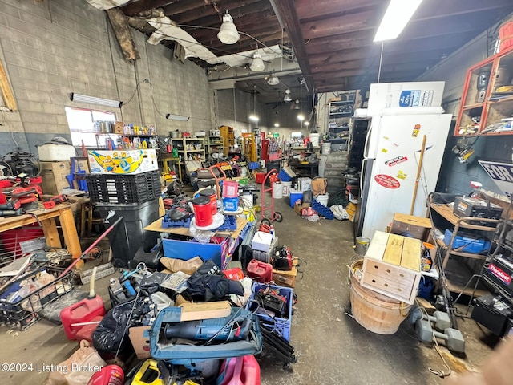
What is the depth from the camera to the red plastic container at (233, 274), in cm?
199.9
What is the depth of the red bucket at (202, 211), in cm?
196.2
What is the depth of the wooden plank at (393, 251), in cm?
184.1
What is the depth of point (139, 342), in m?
1.468
